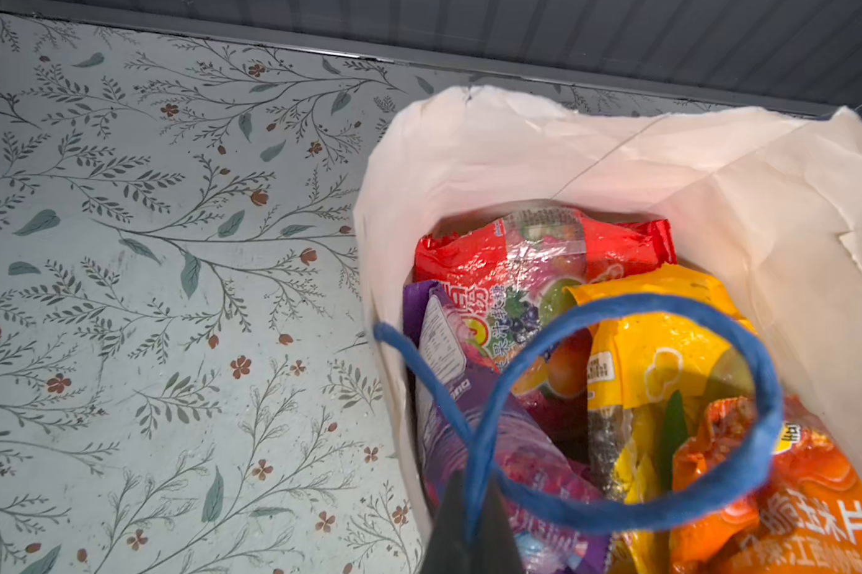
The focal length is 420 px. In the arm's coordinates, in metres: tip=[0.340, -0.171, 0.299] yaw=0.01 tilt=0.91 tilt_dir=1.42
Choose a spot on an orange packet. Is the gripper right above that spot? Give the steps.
Orange packet: at (792, 556)
Where the gripper would land: (397, 469)
Gap right in the image ≈ 0.155 m
Gap up in the image ≈ -0.030 m
Image right, in the arm's axes = (cos(yaw), sin(yaw)) = (cos(0.01), sin(0.01)) = (1.000, 0.010)
Image up, in the arm's axes = (-sin(yaw), cos(yaw)) = (-0.010, 1.000)
Move = gap right * image right + gap up * image up = 0.155 * (1.000, 0.010) + (-0.030) * (-0.010, 1.000) = (0.155, -0.028) m
Target = tip + move = (0.340, -0.171) + (0.155, -0.028) = (0.495, -0.199) m
Distance to move = sqrt(0.155^2 + (-0.028)^2) = 0.158 m
Lined up (within 0.02 m)? 0.158 >= 0.02, so no
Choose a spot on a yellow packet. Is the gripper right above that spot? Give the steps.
Yellow packet: at (664, 366)
Where the gripper would land: (397, 469)
Gap right in the image ≈ 0.125 m
Gap up in the image ≈ 0.047 m
Image right, in the arm's axes = (cos(yaw), sin(yaw)) = (cos(0.01), sin(0.01)) = (1.000, 0.010)
Image up, in the arm's axes = (-sin(yaw), cos(yaw)) = (-0.010, 1.000)
Move = gap right * image right + gap up * image up = 0.125 * (1.000, 0.010) + 0.047 * (-0.010, 1.000) = (0.125, 0.048) m
Target = tip + move = (0.340, -0.171) + (0.125, 0.048) = (0.465, -0.123) m
Distance to move = sqrt(0.125^2 + 0.048^2) = 0.134 m
Lined up (within 0.02 m)? 0.134 >= 0.02, so no
